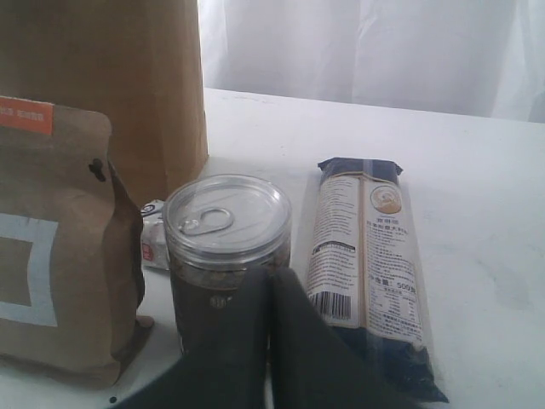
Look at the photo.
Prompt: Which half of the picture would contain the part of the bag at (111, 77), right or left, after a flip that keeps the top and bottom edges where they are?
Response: Right.

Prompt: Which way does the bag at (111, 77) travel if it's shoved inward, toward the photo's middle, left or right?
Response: Right.

